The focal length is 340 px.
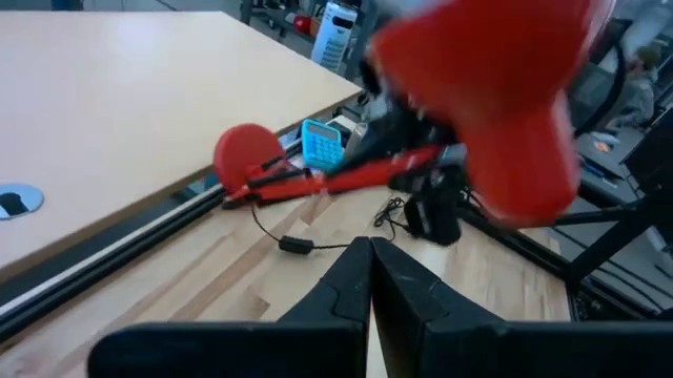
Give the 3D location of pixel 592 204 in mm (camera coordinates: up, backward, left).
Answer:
(-37, -1044, -784)

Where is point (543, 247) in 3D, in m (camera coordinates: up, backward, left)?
(-0.142, -0.873, -0.526)

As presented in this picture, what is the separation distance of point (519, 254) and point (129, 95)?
40.26 inches

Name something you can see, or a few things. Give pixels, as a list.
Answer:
- shade (494,95)

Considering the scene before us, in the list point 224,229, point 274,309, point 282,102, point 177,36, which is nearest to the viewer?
point 274,309

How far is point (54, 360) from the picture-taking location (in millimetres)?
372

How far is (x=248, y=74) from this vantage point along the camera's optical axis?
1.095 metres

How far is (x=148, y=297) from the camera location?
18.08 inches

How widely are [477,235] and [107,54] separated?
1.073 m

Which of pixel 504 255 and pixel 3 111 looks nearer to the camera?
pixel 3 111

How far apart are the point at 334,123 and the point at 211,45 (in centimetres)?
53.9

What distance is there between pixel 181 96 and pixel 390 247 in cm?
90.4

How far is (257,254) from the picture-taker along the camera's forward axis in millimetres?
577

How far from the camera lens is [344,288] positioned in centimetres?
7.0

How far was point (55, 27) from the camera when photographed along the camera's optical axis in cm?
90.0

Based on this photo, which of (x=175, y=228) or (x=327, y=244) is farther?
(x=327, y=244)

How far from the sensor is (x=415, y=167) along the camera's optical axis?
295 mm

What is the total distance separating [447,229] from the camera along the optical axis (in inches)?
12.27
